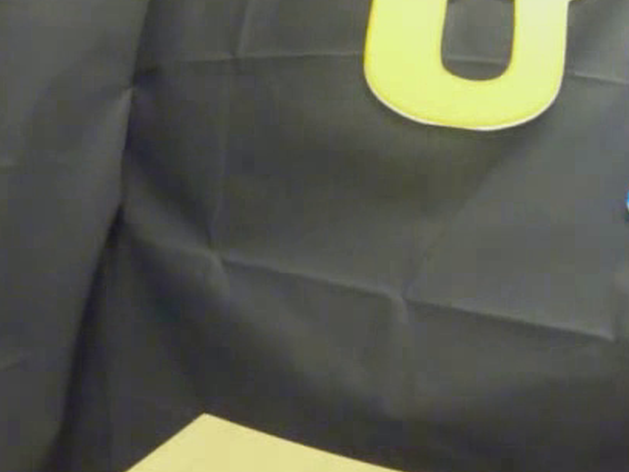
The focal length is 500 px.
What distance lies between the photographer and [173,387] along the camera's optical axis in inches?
41.97

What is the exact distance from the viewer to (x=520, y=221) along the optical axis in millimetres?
676

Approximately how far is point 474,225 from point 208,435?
1.709 ft

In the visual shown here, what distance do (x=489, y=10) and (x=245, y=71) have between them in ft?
1.520

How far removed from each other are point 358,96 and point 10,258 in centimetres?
77.0

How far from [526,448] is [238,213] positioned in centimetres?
69.4

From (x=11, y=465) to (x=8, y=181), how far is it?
0.743 metres

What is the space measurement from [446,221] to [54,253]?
0.829 m

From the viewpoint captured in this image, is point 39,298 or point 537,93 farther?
point 39,298

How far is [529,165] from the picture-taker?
0.667 m

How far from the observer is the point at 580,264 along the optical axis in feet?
2.084

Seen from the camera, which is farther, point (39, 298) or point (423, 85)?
point (39, 298)

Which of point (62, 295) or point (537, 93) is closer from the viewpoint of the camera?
point (537, 93)

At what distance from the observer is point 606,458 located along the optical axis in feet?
1.974

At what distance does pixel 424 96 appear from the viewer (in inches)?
27.56

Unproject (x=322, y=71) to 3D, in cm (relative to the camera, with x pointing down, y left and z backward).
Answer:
(-32.6, -1.1, -81.7)

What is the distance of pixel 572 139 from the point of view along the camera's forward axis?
2.062ft

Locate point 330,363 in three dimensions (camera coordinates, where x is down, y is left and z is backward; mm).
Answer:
(252, -27, -835)

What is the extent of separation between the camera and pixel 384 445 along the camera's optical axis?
2.577ft

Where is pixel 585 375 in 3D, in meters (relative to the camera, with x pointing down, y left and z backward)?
(0.228, -0.403, -0.627)

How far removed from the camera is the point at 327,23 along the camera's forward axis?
2.640ft
